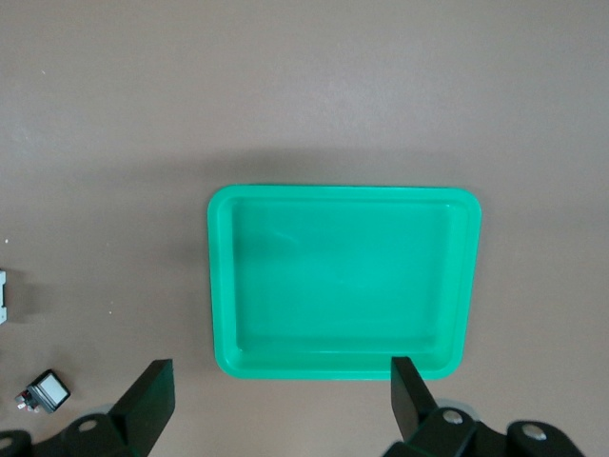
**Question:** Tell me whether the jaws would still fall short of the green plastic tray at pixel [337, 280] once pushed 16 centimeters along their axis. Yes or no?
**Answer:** Yes

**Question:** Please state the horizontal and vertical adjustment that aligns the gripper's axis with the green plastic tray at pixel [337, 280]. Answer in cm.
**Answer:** 5.4 centimeters to the right, then 4.5 centimeters down

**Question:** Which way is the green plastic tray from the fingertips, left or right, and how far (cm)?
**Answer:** 5.4 centimeters to the right

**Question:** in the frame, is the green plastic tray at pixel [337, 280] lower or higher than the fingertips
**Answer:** Higher

